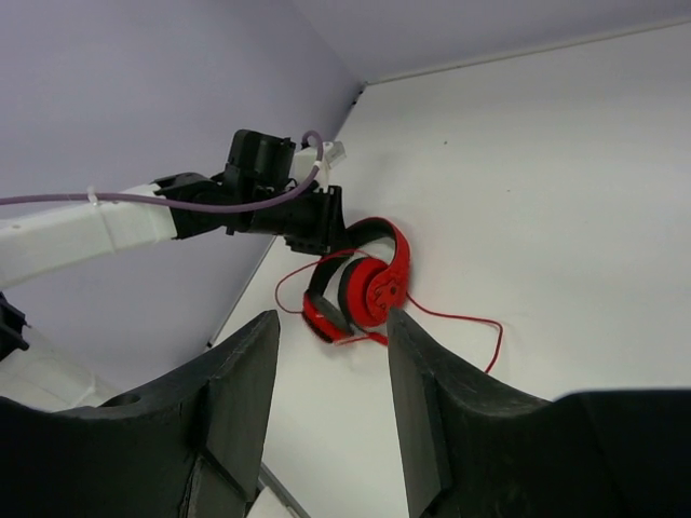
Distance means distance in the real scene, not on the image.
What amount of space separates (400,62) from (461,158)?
330mm

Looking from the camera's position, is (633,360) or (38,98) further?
(38,98)

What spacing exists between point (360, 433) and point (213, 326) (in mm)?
480

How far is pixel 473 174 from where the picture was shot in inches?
23.08

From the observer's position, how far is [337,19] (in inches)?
32.18

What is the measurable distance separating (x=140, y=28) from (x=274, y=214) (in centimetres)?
44.5

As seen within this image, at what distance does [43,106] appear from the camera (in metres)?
0.635

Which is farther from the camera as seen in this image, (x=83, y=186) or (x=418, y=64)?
(x=418, y=64)

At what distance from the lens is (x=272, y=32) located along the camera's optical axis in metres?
0.810

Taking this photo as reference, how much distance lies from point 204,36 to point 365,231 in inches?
18.17

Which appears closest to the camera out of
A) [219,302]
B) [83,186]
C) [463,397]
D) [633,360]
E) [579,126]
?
[463,397]

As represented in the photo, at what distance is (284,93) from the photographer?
852mm

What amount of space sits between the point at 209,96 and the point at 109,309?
422mm

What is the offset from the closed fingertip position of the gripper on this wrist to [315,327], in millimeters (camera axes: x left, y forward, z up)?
(35, 397, -64)

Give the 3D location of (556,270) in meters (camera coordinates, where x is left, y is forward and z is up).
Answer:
(-0.217, 0.442, -0.008)

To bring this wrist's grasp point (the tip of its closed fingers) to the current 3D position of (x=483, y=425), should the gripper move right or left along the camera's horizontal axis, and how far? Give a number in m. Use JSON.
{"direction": "right", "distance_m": 0.020}

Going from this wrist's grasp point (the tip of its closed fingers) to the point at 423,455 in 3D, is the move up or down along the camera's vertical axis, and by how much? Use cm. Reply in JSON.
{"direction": "down", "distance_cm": 1.8}

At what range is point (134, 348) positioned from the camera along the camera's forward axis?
0.794m

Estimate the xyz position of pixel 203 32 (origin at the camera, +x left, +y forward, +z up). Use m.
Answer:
(0.252, 0.741, 0.402)

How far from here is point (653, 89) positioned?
0.471 m

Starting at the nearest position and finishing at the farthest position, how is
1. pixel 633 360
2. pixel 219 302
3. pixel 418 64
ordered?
pixel 633 360 → pixel 418 64 → pixel 219 302

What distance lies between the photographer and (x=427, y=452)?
7.9cm

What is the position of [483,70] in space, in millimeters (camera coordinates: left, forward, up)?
(-219, 685, 310)

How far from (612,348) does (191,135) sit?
0.718 metres

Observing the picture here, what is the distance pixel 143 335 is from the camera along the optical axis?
2.617ft

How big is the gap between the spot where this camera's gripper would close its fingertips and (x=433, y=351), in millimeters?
54

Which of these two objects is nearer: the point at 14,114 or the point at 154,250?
the point at 14,114
